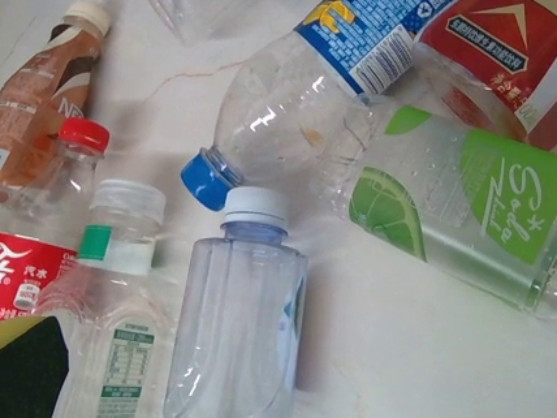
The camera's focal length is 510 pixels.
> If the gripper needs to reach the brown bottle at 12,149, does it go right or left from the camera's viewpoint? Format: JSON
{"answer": "left"}
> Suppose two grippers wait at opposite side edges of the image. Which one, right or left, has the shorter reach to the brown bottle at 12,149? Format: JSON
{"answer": "left"}
